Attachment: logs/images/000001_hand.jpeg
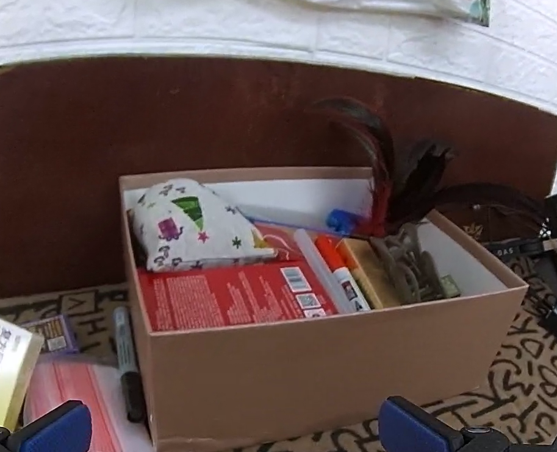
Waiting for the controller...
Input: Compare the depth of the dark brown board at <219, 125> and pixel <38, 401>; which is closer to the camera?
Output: Going with pixel <38, 401>.
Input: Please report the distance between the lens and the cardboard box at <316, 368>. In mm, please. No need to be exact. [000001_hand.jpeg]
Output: It's about 288 mm away.
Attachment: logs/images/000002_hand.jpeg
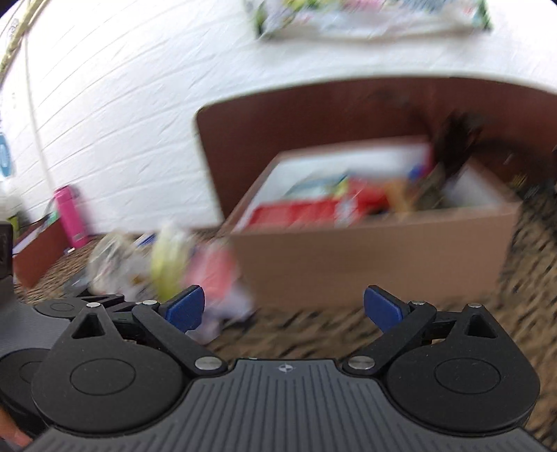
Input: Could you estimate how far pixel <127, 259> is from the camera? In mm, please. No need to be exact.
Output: Depth: 253 mm.
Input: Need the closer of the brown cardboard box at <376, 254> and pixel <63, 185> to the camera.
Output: the brown cardboard box at <376, 254>
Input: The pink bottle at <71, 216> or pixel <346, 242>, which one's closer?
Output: I'd say pixel <346, 242>.
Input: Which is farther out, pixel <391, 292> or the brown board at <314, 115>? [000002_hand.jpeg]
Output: That's the brown board at <314, 115>.
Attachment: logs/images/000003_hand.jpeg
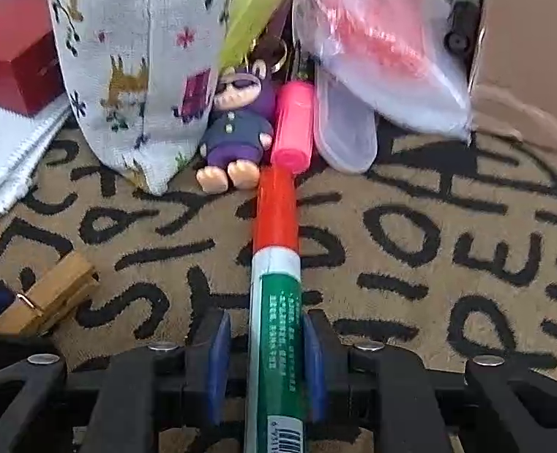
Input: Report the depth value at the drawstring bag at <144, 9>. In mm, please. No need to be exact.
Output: Around 164 mm.
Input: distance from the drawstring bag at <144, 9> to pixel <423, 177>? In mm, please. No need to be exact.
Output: The distance is about 126 mm.
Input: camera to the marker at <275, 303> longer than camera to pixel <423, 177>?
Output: no
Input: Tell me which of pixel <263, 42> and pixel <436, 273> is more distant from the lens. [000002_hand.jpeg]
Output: Pixel <263, 42> is farther.
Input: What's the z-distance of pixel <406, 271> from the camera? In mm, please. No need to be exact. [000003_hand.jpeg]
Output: Approximately 187 mm.
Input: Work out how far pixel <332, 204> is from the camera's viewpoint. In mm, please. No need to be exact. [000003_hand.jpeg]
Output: 209 mm from the camera.
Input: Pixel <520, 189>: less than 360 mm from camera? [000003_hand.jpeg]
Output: yes
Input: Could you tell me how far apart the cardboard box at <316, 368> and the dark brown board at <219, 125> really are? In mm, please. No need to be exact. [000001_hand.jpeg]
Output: Around 292 mm.
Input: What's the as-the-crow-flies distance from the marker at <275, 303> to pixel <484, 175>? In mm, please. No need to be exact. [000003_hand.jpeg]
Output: About 114 mm apart.
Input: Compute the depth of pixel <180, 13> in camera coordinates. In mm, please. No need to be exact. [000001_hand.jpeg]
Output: Maybe 437 mm.
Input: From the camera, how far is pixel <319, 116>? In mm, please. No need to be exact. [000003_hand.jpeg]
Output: Looks like 219 mm.
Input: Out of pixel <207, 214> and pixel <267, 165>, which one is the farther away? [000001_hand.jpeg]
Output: The more distant is pixel <267, 165>.
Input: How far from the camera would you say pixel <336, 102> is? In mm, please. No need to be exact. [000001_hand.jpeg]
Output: Roughly 402 mm.
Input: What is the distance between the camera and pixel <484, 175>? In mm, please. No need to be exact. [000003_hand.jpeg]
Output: About 217 mm from the camera.
